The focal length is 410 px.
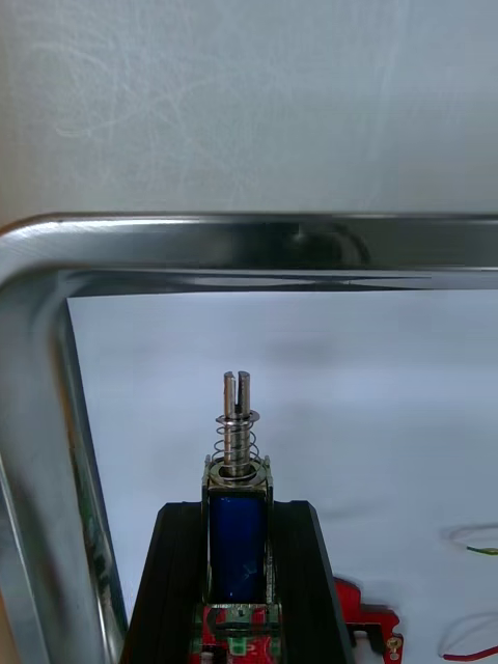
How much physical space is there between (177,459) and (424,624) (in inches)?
5.09

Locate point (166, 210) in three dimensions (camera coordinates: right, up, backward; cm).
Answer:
(-2.1, 3.2, -11.7)

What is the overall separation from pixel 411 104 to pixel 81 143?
0.294 feet

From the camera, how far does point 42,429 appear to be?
4.96 inches

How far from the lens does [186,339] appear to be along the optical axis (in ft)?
0.420

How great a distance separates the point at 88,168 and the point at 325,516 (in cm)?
14.2

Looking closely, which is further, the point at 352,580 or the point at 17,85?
the point at 352,580

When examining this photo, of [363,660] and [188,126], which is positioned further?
[363,660]

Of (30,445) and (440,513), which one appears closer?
(30,445)

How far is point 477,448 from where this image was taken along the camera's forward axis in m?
0.140

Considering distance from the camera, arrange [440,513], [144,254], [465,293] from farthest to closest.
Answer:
[440,513], [465,293], [144,254]

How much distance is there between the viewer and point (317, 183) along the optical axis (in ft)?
0.374

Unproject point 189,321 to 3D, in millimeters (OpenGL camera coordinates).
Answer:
(-15, 0, -126)

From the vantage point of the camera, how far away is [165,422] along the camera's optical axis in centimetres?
13.8

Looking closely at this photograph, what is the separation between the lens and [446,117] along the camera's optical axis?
10.8 cm

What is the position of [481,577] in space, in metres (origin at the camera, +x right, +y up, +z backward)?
(0.096, -0.101, -0.159)

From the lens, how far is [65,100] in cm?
10.8

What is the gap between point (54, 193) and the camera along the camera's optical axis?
11.6 centimetres

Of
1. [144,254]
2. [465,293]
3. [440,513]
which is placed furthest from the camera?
[440,513]

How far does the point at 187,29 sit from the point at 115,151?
0.117ft

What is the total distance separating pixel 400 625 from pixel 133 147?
8.21 inches

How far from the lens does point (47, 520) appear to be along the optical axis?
5.24 inches

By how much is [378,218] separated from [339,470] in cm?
9.4
